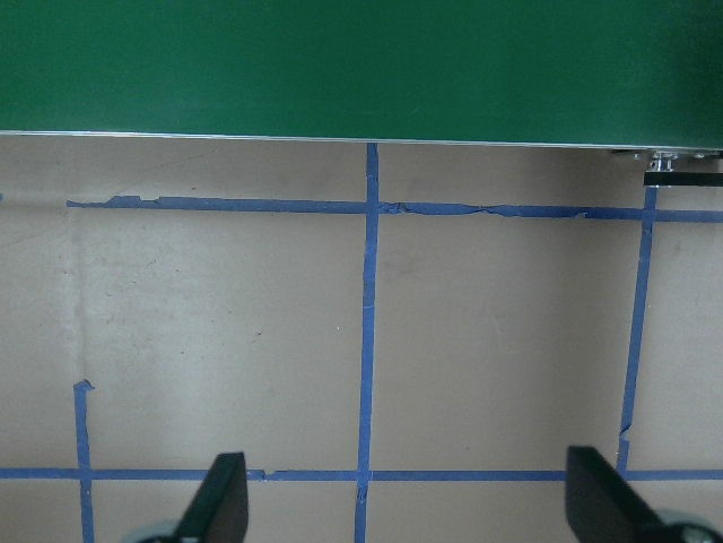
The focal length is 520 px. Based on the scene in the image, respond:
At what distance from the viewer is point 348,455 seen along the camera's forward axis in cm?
47.4

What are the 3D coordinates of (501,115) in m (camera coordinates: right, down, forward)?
(0.095, -0.109, 0.367)

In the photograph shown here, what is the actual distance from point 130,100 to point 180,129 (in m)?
0.04

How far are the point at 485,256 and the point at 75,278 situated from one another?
0.35 m

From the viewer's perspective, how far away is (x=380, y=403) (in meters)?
0.47

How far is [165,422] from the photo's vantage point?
0.46m

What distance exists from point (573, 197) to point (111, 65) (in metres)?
0.37

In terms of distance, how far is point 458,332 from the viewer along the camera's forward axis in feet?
1.52

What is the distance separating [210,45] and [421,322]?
0.894 ft

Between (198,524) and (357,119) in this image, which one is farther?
(357,119)

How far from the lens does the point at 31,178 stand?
42.7cm

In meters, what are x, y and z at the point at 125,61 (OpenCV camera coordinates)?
(-0.162, -0.141, 0.353)

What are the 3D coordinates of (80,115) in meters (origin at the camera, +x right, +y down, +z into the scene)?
(-0.194, -0.105, 0.355)

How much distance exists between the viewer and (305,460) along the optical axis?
473 mm

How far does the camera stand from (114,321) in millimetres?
447

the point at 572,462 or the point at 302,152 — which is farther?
the point at 302,152

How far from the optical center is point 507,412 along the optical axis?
475 millimetres

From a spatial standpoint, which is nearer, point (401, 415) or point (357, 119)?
point (357, 119)

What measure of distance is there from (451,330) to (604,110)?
21.2cm

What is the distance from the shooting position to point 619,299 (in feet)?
1.52

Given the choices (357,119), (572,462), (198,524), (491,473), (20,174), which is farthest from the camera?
(491,473)

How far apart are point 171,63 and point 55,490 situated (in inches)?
15.16

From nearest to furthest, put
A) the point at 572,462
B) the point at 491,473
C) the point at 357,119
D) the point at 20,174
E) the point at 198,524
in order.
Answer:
1. the point at 198,524
2. the point at 572,462
3. the point at 357,119
4. the point at 20,174
5. the point at 491,473
